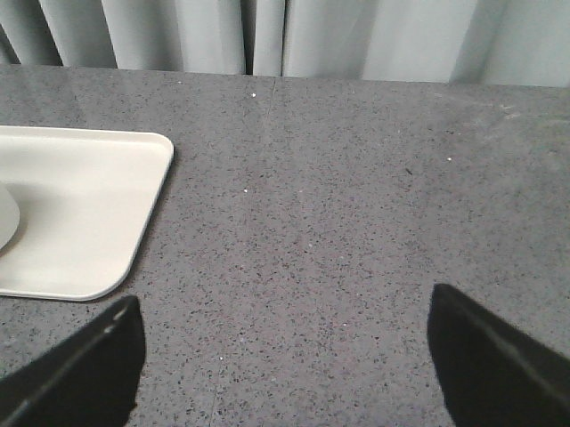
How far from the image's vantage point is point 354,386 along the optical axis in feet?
1.06

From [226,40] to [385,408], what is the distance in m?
0.49

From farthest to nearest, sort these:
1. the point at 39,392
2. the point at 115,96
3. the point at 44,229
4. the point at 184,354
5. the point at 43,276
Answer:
the point at 115,96, the point at 44,229, the point at 43,276, the point at 184,354, the point at 39,392

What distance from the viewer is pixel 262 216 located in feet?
1.44

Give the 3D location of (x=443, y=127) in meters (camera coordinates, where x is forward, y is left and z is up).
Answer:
(0.541, -0.198, 0.093)

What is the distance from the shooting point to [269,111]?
567 mm

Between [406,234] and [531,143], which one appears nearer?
[406,234]

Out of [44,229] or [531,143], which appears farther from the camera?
[531,143]

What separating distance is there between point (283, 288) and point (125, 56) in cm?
44.5

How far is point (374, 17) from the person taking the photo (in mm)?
599

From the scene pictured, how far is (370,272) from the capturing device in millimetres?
392

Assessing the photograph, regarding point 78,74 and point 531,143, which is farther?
point 78,74

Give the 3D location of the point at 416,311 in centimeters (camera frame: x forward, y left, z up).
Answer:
(36.5, -11.1, -9.0)

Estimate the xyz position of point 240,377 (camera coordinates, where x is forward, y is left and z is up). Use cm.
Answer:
(32.7, 3.1, -13.0)

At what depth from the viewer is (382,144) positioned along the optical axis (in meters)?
0.52

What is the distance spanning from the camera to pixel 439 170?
1.600ft

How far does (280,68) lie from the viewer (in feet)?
2.07

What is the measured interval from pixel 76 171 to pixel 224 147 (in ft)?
0.54

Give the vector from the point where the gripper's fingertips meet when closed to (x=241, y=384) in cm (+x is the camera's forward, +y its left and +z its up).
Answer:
(20.7, 3.3, -10.1)

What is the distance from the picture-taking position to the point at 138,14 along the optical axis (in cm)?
60.1

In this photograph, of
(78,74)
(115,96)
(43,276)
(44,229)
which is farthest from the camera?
(78,74)

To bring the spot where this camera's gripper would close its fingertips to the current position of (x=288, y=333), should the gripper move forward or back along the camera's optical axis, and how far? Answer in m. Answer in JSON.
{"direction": "forward", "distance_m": 0.235}

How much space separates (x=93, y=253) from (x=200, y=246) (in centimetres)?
9.7

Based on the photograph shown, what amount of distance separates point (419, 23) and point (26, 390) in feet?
2.01

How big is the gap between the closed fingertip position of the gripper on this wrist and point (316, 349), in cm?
24.1

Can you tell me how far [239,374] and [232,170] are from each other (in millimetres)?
230

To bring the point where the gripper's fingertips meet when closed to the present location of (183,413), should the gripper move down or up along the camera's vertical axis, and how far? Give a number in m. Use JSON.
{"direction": "down", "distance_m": 0.116}
